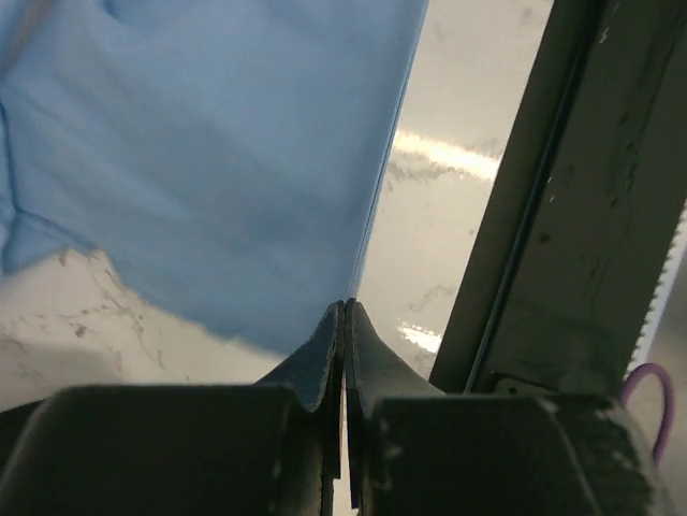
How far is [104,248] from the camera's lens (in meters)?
0.323

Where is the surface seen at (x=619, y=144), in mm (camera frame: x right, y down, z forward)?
(215, -91, 330)

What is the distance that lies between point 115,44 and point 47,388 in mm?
269

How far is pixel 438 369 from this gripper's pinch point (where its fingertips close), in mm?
220

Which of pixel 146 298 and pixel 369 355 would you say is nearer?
pixel 369 355

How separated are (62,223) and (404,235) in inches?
10.41

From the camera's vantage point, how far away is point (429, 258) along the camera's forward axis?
0.337 metres

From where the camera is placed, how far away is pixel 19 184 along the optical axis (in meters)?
0.314

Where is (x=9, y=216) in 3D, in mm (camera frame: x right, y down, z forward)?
(-258, -33, 315)

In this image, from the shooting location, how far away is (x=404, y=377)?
0.081m

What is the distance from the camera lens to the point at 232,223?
27.6cm

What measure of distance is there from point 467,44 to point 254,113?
0.590ft

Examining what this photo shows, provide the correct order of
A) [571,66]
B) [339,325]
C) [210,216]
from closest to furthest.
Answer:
1. [339,325]
2. [210,216]
3. [571,66]

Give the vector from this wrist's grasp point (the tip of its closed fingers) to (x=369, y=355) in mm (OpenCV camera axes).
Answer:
(6, 3, -55)

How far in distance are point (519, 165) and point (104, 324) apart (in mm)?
355

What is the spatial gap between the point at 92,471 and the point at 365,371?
0.060 m

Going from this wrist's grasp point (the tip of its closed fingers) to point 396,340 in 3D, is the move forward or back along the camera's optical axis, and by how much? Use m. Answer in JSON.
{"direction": "forward", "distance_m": 0.192}

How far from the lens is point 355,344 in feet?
0.330

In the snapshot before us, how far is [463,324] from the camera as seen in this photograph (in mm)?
342

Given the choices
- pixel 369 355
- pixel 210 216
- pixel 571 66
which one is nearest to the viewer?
pixel 369 355

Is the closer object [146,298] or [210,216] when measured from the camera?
[210,216]

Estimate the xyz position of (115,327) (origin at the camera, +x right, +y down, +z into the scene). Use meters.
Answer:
(-0.188, 0.054, 0.334)

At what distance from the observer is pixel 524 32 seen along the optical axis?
0.327 meters

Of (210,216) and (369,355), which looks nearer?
(369,355)

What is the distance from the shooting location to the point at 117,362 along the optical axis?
336mm

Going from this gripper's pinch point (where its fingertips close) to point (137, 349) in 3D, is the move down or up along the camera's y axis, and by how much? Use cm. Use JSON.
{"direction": "down", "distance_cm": 5.4}

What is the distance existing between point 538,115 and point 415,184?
112 millimetres
